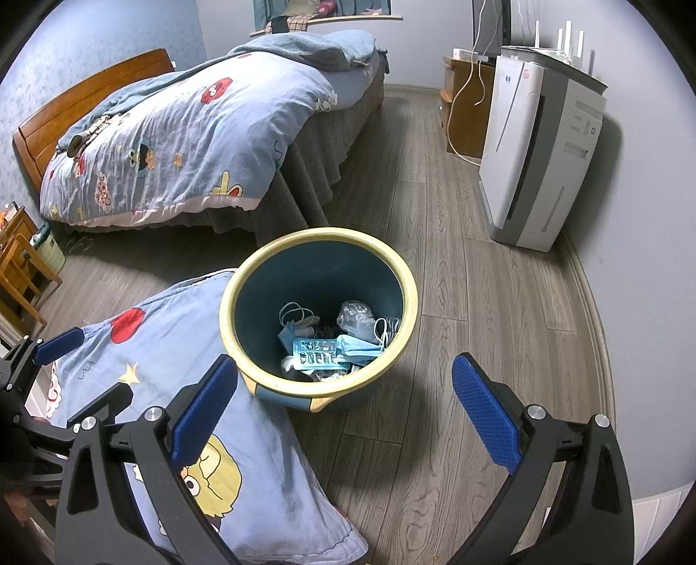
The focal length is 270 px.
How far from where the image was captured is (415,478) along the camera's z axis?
1.291ft

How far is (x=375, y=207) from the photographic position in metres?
0.887

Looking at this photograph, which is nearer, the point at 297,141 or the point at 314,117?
the point at 297,141

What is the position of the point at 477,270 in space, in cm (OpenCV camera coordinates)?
(37.3, -4.0, 68.6)

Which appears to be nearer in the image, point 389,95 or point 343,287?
point 343,287

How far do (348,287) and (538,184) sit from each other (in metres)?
0.599

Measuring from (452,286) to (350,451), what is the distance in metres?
0.471

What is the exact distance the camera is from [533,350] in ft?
1.716

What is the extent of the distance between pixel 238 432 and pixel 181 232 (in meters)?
0.890

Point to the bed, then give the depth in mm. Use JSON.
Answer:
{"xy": [183, 144], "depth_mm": 441}

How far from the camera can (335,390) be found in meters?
0.263

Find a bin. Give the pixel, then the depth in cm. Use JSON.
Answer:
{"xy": [320, 244], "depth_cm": 42.4}

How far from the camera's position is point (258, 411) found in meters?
0.285

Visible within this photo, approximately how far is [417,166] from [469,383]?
1153 mm

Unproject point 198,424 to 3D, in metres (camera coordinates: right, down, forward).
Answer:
(-0.048, 0.046, 0.070)

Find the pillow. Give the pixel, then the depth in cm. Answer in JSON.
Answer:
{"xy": [174, 348], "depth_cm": 33.6}

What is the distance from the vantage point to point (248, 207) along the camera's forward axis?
1.257ft

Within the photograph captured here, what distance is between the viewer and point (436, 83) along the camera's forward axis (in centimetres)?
205.8

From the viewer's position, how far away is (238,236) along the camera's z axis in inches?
32.89
